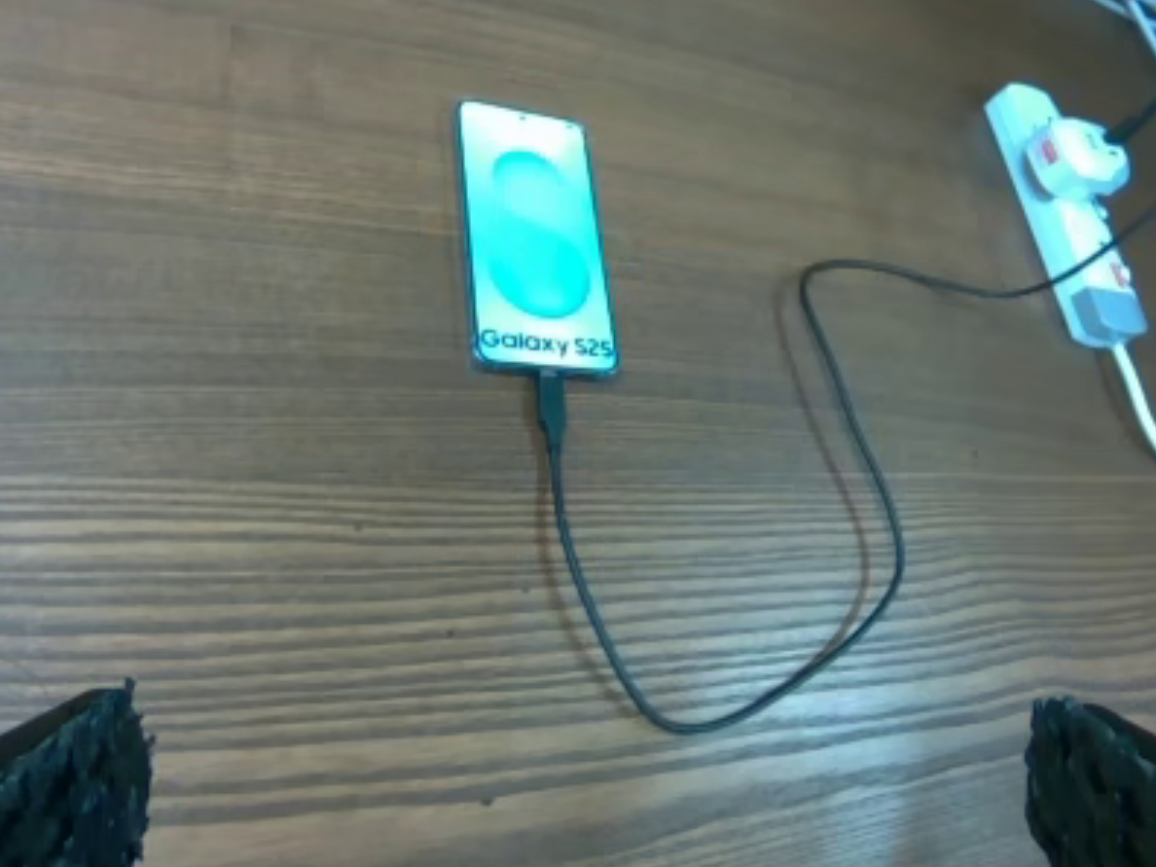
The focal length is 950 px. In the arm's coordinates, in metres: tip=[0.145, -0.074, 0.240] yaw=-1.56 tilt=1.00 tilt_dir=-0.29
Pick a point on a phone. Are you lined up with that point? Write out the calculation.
Phone: pixel (541, 319)
Going straight down, the gripper lands at: (256, 845)
Error right in the image ≈ 0.086 m
Error up in the image ≈ 0.221 m
Image right, in the arm's axes = (cos(yaw), sin(yaw)) = (cos(-1.56), sin(-1.56)) = (0.011, -1.000)
Image up, in the arm's axes = (-sin(yaw), cos(yaw)) = (1.000, 0.011)
Move = error right · image right + error up · image up = 0.086 · (0.011, -1.000) + 0.221 · (1.000, 0.011) = (0.222, -0.084) m
New position = tip + move = (0.145, -0.074) + (0.222, -0.084) = (0.367, -0.158) m
Length of the move = √(0.222² + (-0.084)²) = 0.237 m
Lined up (within 0.02 m)? 0.237 ≥ 0.02, so no
